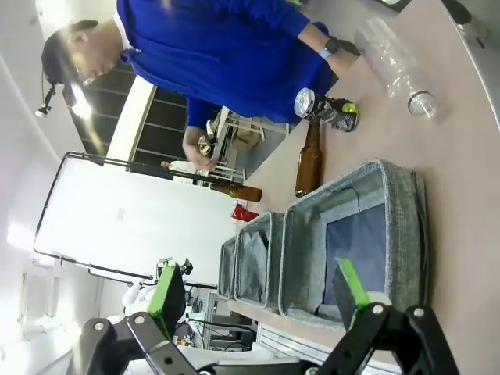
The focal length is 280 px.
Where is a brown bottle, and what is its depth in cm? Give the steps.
Location: (308, 183)
Endpoints: (299, 158), (322, 160)
Size in pixels = sqrt((322 - 299)**2 + (160 - 158)**2) = 23 px
Physical size ~ 5.3 cm
Depth = focal length * physical size / size in pixels = 280 * 5.3 / 23 = 64.5 cm
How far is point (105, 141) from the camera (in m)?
4.368
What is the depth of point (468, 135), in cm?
27.6
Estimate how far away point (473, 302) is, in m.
0.227
